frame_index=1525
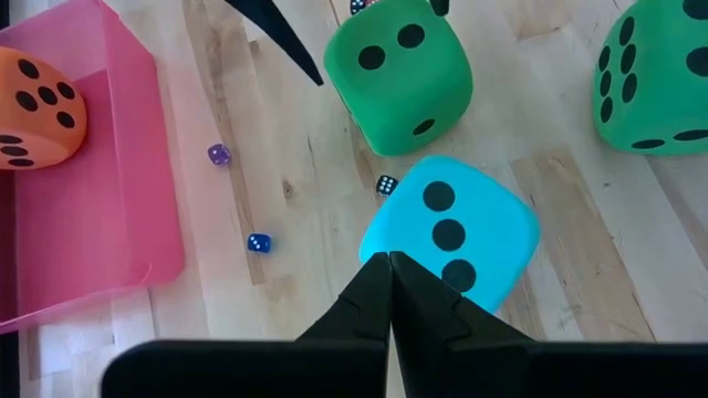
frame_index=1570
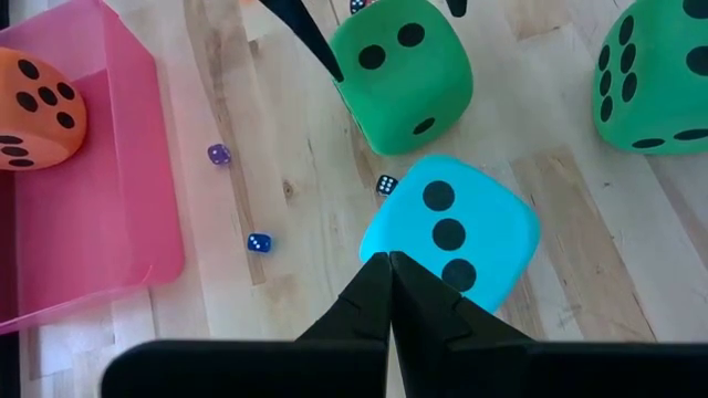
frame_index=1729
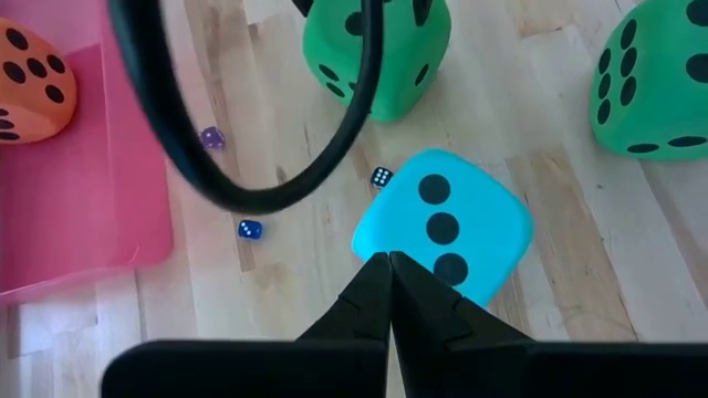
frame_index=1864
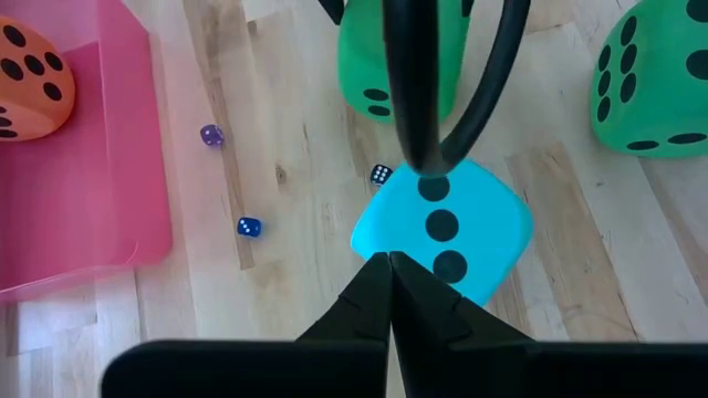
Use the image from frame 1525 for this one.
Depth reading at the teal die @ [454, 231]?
7.4in
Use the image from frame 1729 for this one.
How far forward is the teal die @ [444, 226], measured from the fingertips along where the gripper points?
3.0in
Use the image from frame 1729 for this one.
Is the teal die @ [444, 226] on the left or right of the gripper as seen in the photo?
Right
